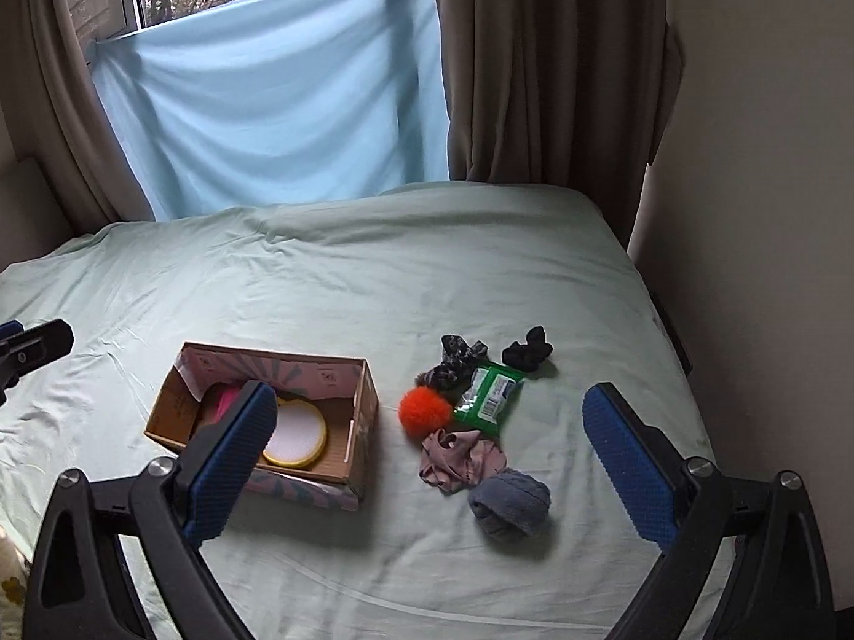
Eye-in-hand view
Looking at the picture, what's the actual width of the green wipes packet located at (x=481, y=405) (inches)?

2.2 in

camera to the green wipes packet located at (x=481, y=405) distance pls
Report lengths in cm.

48.4 cm

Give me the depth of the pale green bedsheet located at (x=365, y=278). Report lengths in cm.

73.4 cm

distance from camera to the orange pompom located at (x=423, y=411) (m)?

0.471 m

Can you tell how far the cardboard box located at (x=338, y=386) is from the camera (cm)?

51.4 cm

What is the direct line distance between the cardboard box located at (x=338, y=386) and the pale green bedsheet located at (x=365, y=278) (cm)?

26.9 cm

